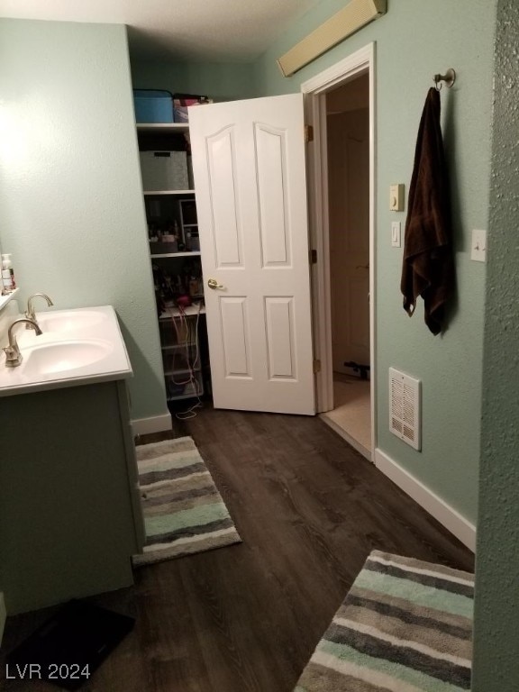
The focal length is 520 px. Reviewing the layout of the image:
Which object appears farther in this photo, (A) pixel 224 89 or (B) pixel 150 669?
(A) pixel 224 89

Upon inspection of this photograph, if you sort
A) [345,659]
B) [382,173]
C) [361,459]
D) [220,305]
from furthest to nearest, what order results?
[220,305]
[361,459]
[382,173]
[345,659]

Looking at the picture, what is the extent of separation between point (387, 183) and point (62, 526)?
199 cm

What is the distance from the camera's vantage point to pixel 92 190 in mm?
3068

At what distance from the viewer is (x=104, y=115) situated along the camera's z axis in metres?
3.00

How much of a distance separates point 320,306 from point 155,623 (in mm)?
2117

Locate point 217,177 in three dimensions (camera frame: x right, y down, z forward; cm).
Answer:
(-27, -108, 335)

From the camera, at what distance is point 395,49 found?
2.21 meters

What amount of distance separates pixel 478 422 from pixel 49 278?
2451 millimetres

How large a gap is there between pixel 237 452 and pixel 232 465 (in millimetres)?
154

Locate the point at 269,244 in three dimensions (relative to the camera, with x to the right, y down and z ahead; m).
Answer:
(0.07, -0.65, 3.33)

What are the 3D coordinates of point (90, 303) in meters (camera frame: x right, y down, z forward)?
(-1.04, -0.26, 3.20)

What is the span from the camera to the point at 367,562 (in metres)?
2.07

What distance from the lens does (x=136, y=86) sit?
368cm

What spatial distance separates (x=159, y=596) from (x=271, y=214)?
7.38ft

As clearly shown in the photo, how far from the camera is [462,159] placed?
1.92m

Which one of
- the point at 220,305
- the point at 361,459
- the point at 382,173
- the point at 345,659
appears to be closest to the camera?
the point at 345,659

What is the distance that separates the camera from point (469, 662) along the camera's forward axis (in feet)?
5.23

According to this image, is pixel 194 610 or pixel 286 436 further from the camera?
pixel 286 436

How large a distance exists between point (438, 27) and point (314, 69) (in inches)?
44.6

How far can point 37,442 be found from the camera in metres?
1.84

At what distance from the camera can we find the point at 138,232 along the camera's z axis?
10.5 feet
